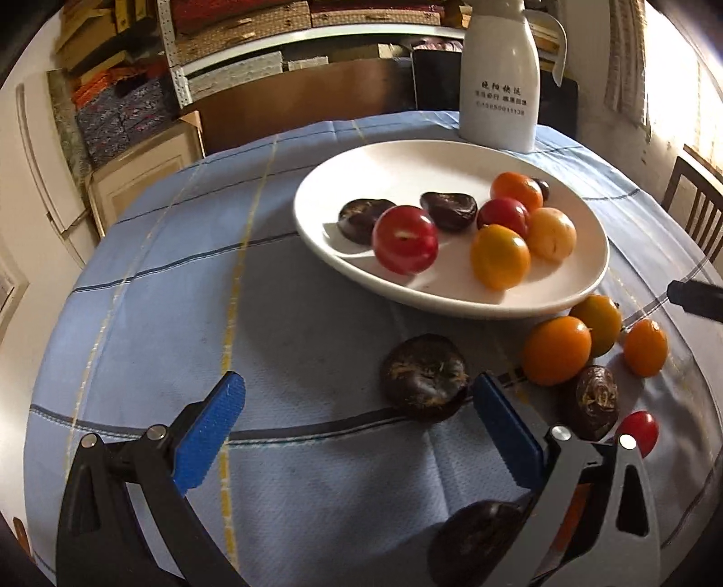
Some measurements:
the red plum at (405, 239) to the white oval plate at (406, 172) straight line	17 centimeters
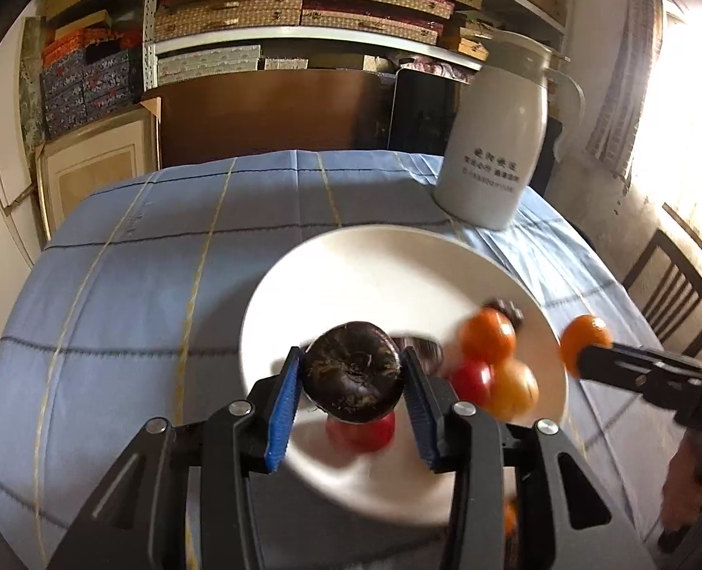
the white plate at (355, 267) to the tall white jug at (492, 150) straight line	25 centimeters
